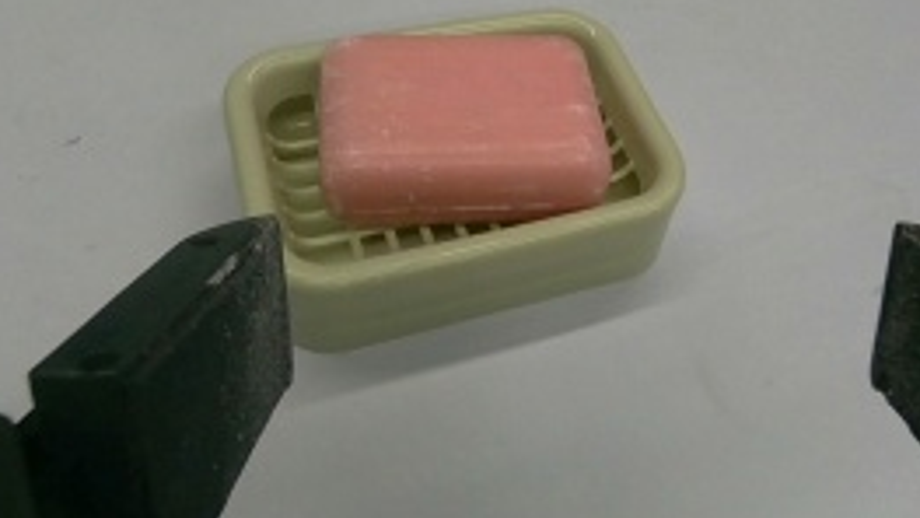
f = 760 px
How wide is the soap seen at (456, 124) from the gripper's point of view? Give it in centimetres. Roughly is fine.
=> 7 cm
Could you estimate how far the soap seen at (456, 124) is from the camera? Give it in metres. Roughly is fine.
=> 0.20 m
